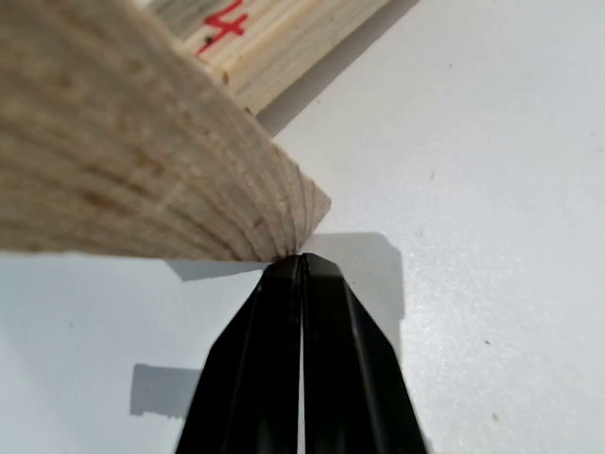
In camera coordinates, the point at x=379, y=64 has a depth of 11 centimetres.
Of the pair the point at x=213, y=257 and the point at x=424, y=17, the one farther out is the point at x=424, y=17.
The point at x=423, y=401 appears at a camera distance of 9 centimetres.
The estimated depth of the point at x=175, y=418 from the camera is 10 centimetres.
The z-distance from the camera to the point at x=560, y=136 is 9 centimetres.
